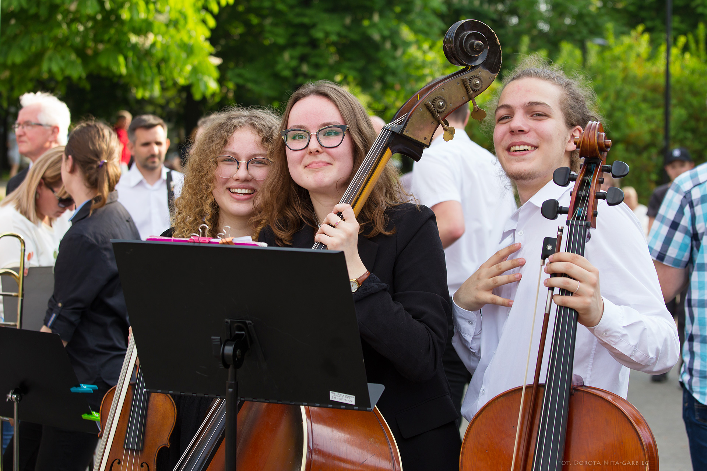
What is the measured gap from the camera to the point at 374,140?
203cm

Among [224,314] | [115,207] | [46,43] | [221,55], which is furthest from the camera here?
[221,55]

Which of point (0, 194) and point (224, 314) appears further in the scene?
point (0, 194)

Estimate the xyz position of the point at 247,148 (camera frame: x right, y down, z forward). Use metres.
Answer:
(-0.43, -0.35, 2.41)

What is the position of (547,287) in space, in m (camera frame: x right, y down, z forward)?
(0.57, 0.15, 1.76)

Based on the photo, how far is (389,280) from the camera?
187cm

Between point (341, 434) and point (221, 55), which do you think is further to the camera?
point (221, 55)

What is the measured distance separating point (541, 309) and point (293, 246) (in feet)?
2.79

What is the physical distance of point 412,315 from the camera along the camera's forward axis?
1.77 meters

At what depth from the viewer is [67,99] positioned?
47.4 feet

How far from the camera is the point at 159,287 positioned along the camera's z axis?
145 centimetres

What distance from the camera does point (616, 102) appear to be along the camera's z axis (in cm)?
1246

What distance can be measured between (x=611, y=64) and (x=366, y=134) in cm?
1301

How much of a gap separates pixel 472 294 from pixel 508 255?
172 millimetres

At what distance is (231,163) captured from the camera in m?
2.39

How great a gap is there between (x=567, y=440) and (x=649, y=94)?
44.3ft

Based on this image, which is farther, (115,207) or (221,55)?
(221,55)

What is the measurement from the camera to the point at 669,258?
232 cm

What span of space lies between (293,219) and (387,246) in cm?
42

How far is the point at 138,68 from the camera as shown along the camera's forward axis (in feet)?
25.7

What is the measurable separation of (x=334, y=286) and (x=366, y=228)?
0.64m

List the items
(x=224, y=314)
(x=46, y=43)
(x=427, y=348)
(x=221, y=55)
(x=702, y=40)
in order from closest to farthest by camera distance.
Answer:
(x=224, y=314), (x=427, y=348), (x=46, y=43), (x=221, y=55), (x=702, y=40)

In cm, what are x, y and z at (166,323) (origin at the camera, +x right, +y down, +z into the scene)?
(-47, 22, 149)
